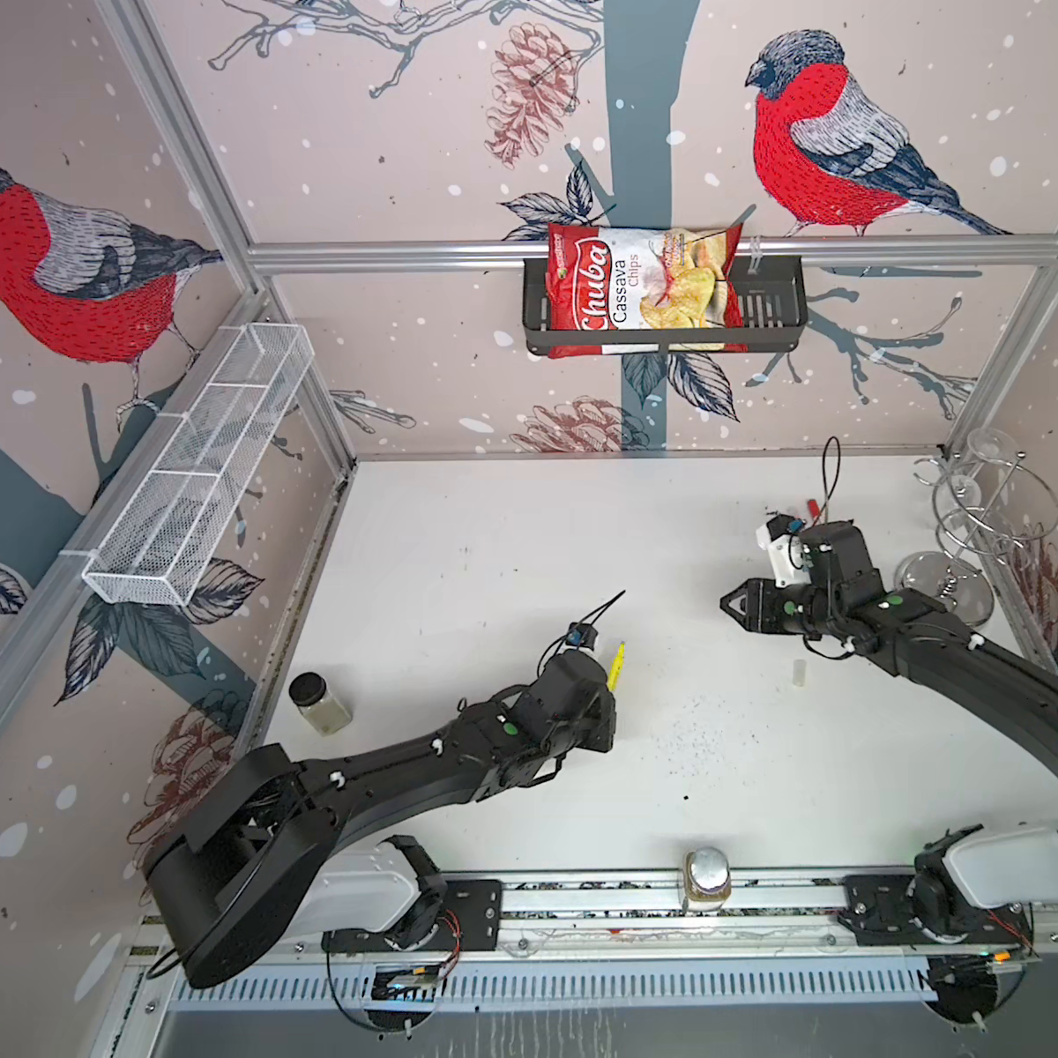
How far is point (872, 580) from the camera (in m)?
0.681
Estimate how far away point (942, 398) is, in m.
1.187
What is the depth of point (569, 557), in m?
1.080
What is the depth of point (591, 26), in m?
0.770
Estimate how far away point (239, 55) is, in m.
0.781
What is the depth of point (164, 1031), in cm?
69.3
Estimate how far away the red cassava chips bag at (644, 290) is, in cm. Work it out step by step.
Edge pixels: (642, 227), (647, 352)
Actual span ≈ 16.5 cm
Span in the image = √((647 − 642)² + (352 − 227)²) = 125 px
Focal length ≈ 640 px
Depth = focal length × actual span ÷ span in the image = 640 × 16.5 ÷ 125 = 84.5 cm
